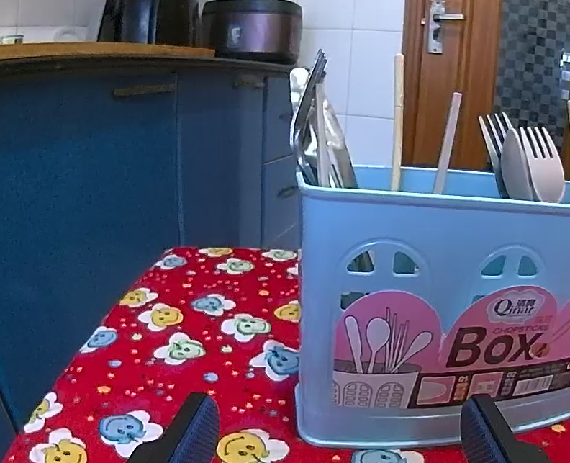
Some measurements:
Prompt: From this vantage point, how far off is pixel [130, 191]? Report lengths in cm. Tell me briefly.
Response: 71.5 centimetres, roughly.

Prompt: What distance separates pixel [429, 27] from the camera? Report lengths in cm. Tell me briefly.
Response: Looks like 126.7 centimetres.

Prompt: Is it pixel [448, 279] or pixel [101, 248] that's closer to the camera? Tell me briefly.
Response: Pixel [448, 279], by the look of it.

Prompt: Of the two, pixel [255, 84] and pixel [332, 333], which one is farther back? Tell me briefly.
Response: The more distant is pixel [255, 84].

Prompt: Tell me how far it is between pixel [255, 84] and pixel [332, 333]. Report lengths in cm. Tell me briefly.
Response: I'd say 96.8 centimetres.

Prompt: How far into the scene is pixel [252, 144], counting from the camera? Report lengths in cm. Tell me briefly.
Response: 112.4 centimetres or so.

